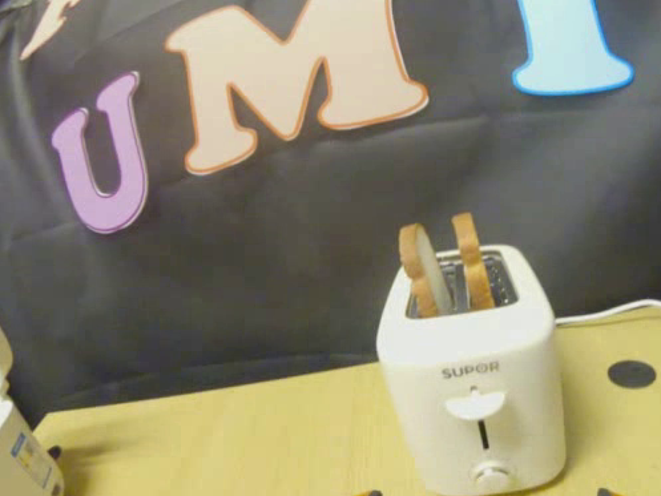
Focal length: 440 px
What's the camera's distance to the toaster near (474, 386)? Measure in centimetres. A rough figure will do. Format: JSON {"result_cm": 23}
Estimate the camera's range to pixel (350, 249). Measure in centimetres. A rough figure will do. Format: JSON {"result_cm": 65}
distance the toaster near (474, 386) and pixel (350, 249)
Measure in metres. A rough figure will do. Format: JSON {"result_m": 0.43}
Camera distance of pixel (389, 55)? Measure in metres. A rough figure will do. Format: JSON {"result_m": 0.57}
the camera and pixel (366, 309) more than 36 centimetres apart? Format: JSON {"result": true}
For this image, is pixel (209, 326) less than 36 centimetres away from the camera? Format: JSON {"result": false}
